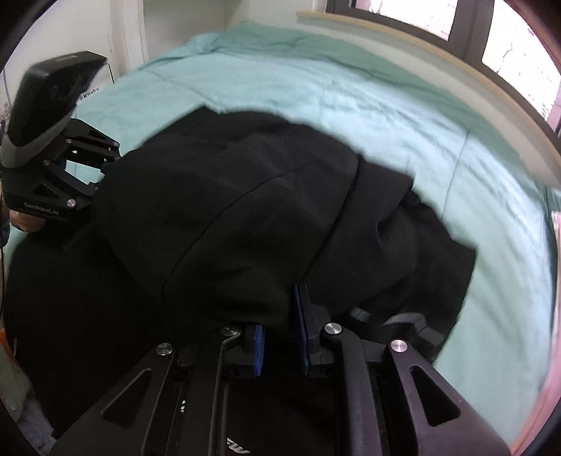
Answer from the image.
Prompt: Which is the more distant of the spot at pixel <155, 84> and the spot at pixel <356, 403>?
Response: The spot at pixel <155, 84>

Prompt: Is the spot at pixel <232, 242> less than 0.2 m from the camera?
Response: Yes

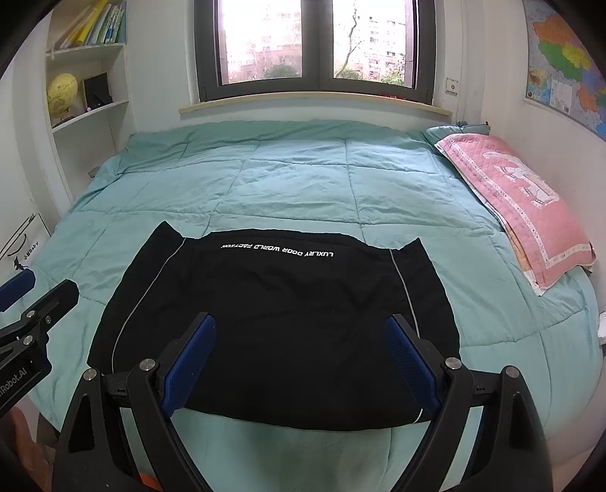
Prompt: Which is the more distant of the spot at pixel <129, 347> and the spot at pixel <370, 213>?
Response: The spot at pixel <370, 213>

Prompt: Is the spot at pixel <208, 411> less than 0.52 m from the camera?
Response: Yes

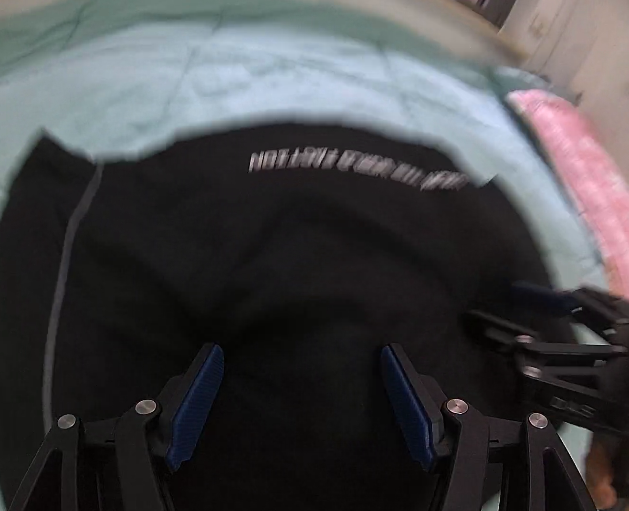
Prompt: Which is the more distant of the spot at pixel <76, 301> and the spot at pixel <110, 429>?
Response: The spot at pixel <76, 301>

Prompt: Is the spot at pixel <329, 484> less than 0.039 m from the camera?
Response: No

